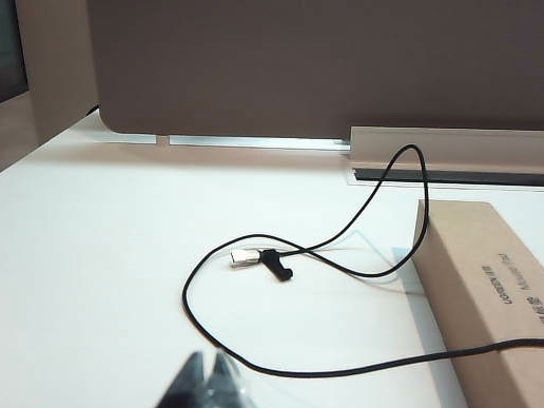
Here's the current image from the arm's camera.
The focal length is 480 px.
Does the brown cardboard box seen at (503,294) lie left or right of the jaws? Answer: right
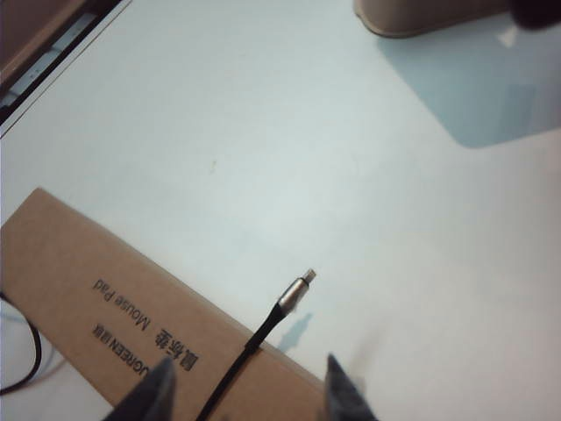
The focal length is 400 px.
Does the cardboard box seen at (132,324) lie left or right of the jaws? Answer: left
